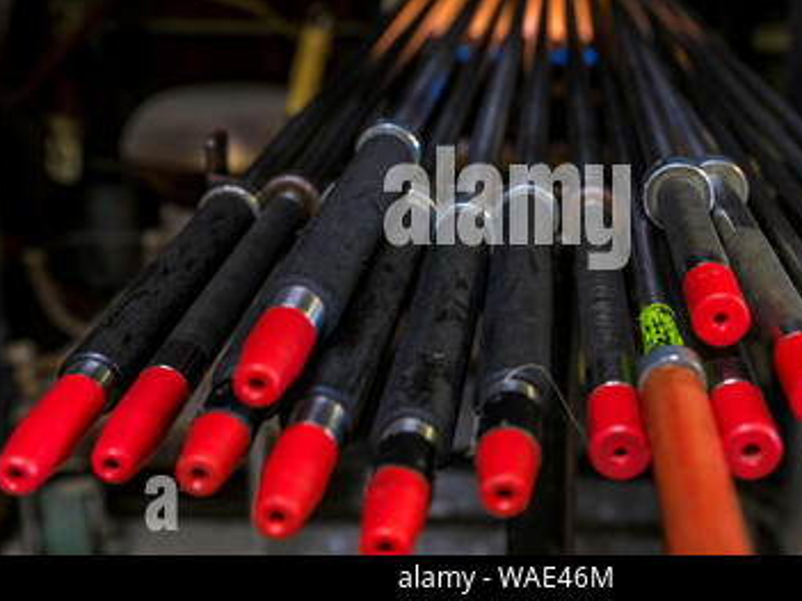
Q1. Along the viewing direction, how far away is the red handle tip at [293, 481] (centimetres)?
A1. 60.3 centimetres

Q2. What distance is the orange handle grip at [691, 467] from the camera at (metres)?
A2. 0.572 metres

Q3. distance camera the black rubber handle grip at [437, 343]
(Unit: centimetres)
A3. 67.1 centimetres

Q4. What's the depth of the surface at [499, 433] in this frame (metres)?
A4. 0.627 metres

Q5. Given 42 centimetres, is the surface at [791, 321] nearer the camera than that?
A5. no

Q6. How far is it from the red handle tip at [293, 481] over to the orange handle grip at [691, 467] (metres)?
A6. 0.172 metres

